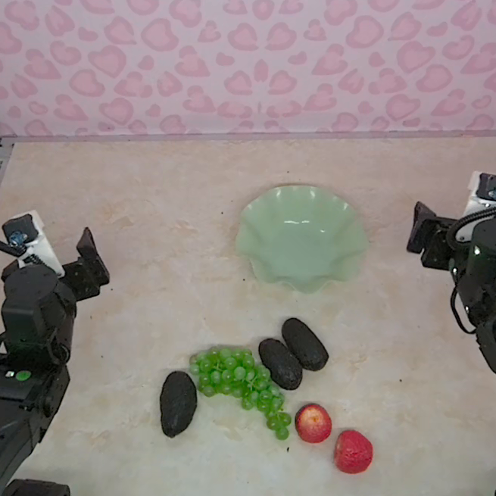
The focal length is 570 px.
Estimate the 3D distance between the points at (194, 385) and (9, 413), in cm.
34.8
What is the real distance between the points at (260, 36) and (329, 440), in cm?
70.8
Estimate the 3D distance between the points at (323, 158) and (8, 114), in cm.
68.1
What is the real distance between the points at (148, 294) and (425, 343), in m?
0.475
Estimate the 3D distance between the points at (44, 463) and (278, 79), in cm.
79.9
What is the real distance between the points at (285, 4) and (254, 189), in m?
0.357
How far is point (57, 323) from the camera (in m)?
0.638
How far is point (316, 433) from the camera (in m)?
0.810
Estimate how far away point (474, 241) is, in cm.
61.8
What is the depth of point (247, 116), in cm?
123.5
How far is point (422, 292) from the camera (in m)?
0.995
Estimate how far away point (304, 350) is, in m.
0.886
